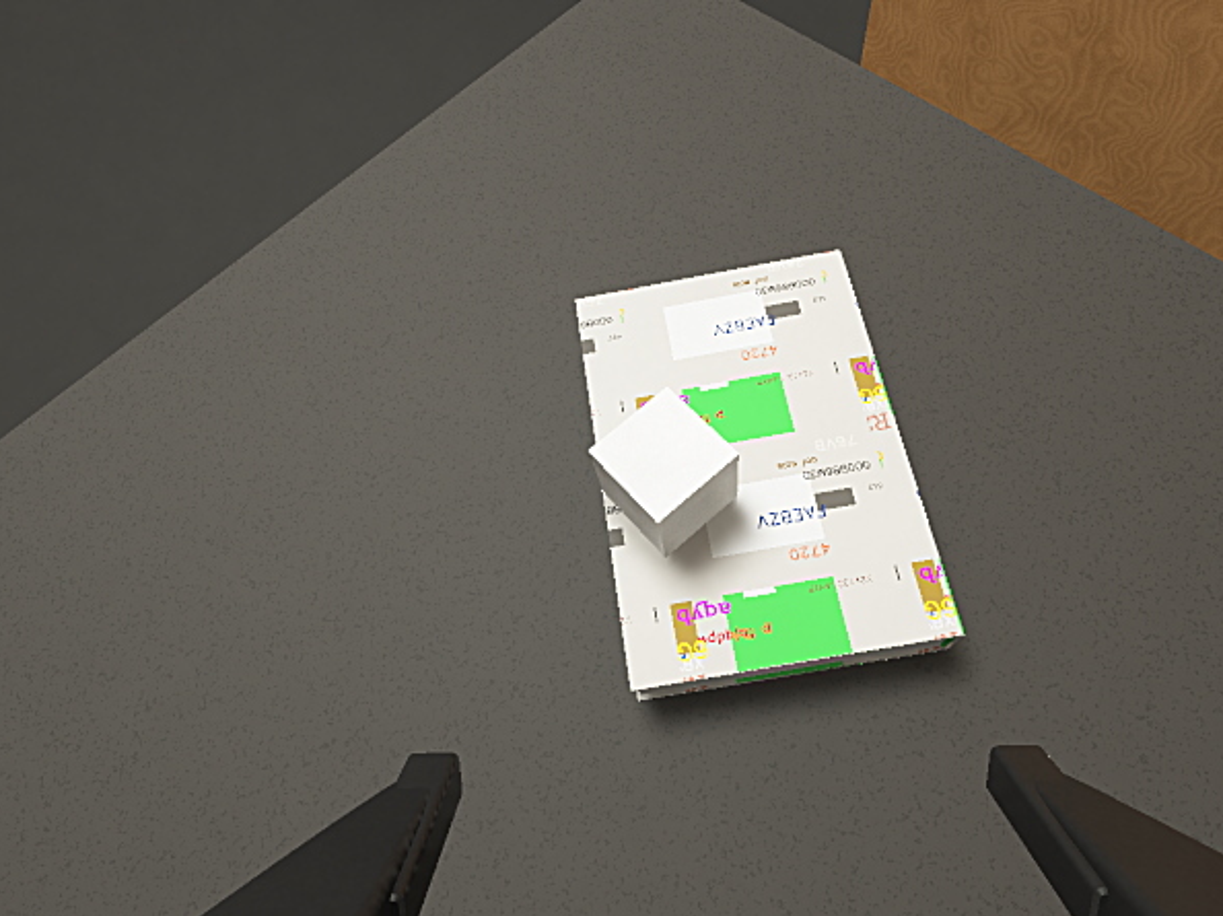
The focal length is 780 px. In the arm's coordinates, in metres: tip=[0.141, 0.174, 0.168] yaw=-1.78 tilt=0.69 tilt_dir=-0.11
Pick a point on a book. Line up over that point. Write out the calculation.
Book: pixel (801, 488)
Where the gripper would land, going straight down: (724, 803)
Offset right in the picture ~ 0.036 m
Offset up in the picture ~ 0.114 m
Picture right, in the arm's axes = (cos(yaw), sin(yaw)) = (cos(-1.78), sin(-1.78)) = (-0.208, -0.978)
Picture up, in the arm's axes = (-sin(yaw), cos(yaw)) = (0.978, -0.208)
Move = offset right * picture right + offset up * picture up = 0.036 * (-0.208, -0.978) + 0.114 * (0.978, -0.208) = (0.104, -0.059) m
New position = tip + move = (0.141, 0.174) + (0.104, -0.059) = (0.245, 0.115) m
Length of the move = sqrt(0.104**2 + (-0.059)**2) = 0.120 m
Lined up already (within 0.02 m)? 0.120 >= 0.02, so no
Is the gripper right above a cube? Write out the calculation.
Cube: pixel (666, 470)
Where the gripper would land, going straight down: (724, 803)
Offset right in the picture ~ -0.015 m
Offset up in the picture ~ 0.107 m
Picture right, in the arm's axes = (cos(yaw), sin(yaw)) = (cos(-1.78), sin(-1.78)) = (-0.208, -0.978)
Picture up, in the arm's axes = (-sin(yaw), cos(yaw)) = (0.978, -0.208)
Move = offset right * picture right + offset up * picture up = -0.015 * (-0.208, -0.978) + 0.107 * (0.978, -0.208) = (0.108, -0.008) m
New position = tip + move = (0.141, 0.174) + (0.108, -0.008) = (0.249, 0.166) m
Length of the move = sqrt(0.108**2 + (-0.008)**2) = 0.108 m
Lined up (within 0.02 m)? 0.108 >= 0.02, so no
